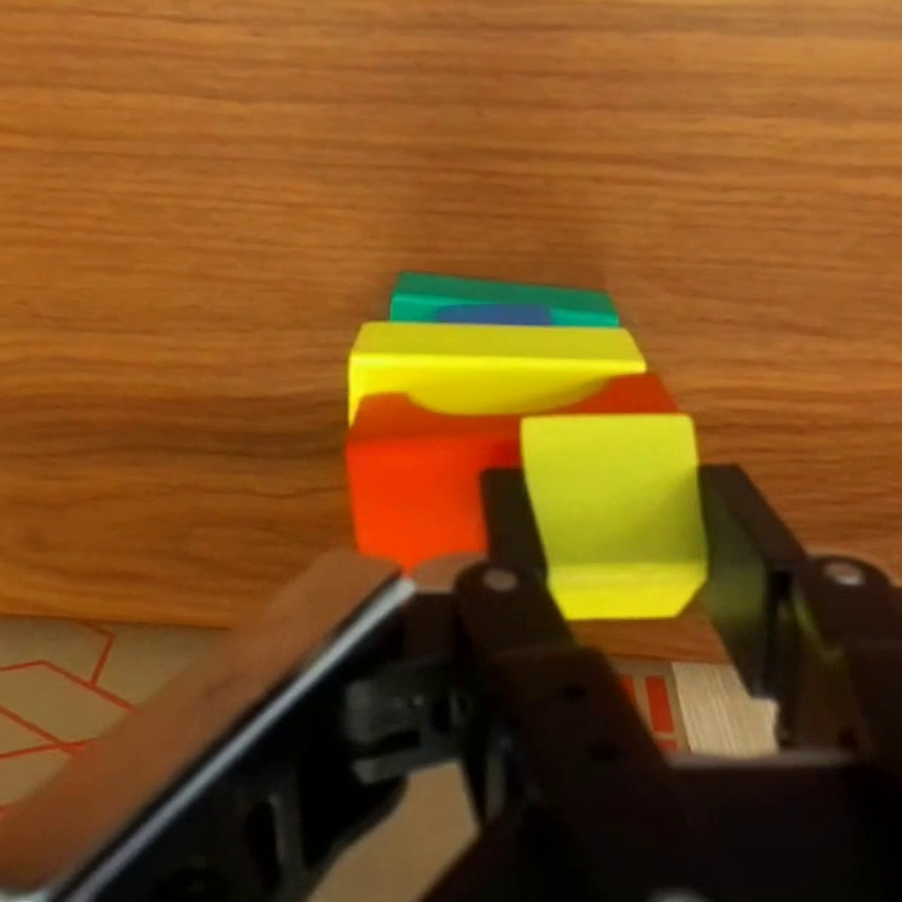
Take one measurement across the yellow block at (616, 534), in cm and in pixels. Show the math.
True size ~ 3.5 cm
Endpoints: (605, 415), (624, 618)
Size in the image = sqrt((624 - 605)**2 + (618 - 415)**2) = 204 px
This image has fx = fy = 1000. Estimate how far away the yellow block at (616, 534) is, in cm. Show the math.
Distance = focal length * true size / size in the image = 1000 * 3.5 / 204 = 17.2 cm
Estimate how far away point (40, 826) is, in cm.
8.5
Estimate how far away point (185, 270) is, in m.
0.305
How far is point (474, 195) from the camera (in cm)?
29.3
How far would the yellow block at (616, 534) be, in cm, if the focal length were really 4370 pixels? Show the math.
Distance = focal length * true size / size in the image = 4370 * 3.5 / 204 = 75.0 cm
